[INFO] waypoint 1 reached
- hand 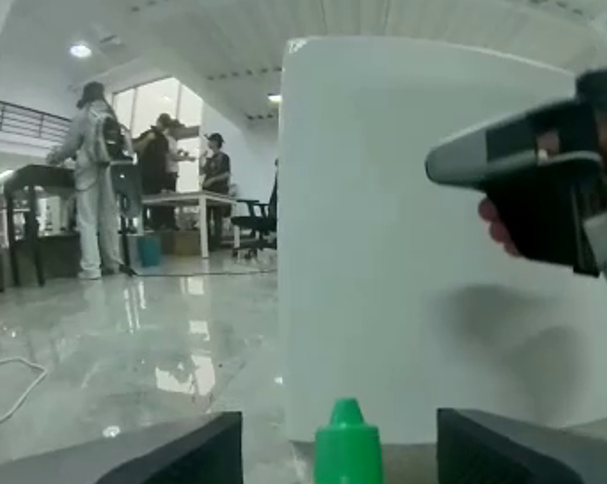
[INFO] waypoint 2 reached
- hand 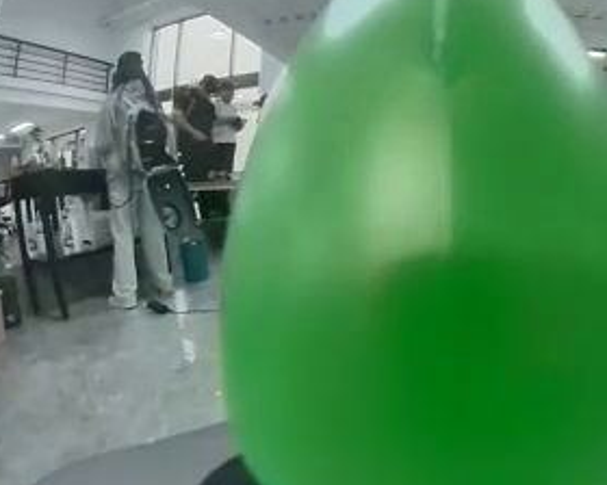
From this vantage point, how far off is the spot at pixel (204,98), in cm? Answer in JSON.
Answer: {"result_cm": 366.4}
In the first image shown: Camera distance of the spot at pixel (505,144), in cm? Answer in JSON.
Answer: {"result_cm": 12.8}
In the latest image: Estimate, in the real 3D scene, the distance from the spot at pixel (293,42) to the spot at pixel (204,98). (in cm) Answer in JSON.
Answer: {"result_cm": 205.6}
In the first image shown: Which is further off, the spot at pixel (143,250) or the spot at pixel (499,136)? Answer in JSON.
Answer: {"result": "spot at pixel (143,250)"}
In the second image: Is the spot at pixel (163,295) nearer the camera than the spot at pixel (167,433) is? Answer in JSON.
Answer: {"result": false}
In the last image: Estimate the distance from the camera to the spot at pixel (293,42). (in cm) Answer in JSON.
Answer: {"result_cm": 478.9}
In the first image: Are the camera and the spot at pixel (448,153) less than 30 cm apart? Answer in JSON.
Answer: {"result": true}
